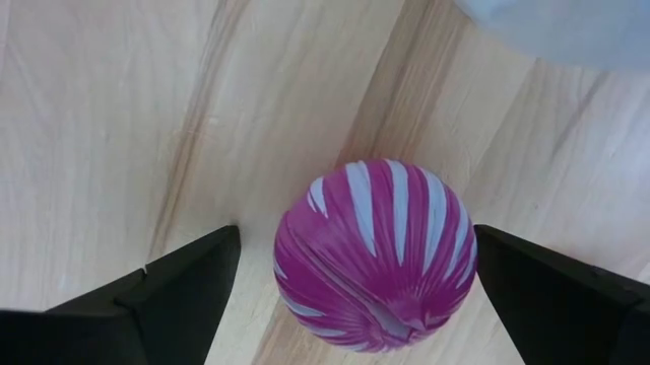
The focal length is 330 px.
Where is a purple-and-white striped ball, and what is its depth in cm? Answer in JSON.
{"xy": [376, 239], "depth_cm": 7.8}
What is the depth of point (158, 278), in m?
0.069
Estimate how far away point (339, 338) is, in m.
0.083
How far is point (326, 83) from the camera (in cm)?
10.0
